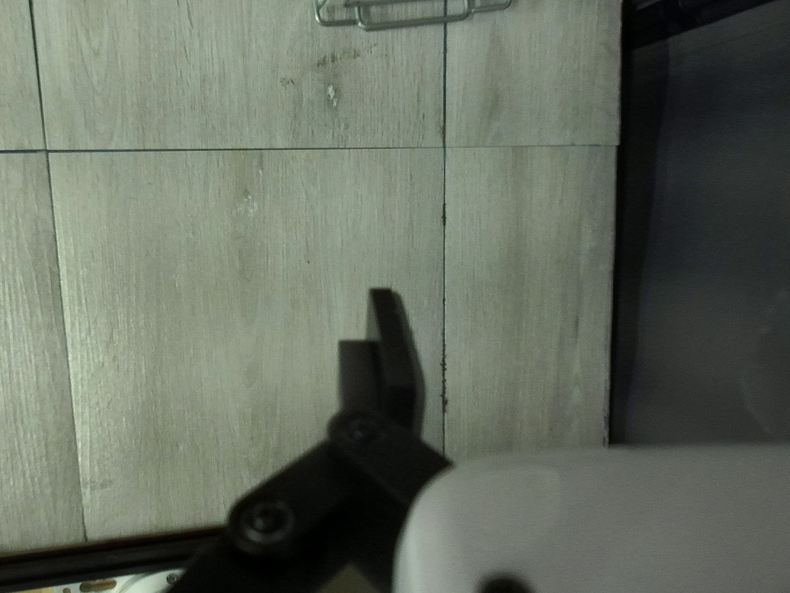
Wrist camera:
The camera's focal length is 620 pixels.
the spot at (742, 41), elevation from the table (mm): 32
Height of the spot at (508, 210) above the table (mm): 0
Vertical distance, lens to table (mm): 494
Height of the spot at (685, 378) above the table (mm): 24
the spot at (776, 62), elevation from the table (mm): 66
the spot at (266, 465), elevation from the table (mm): 0
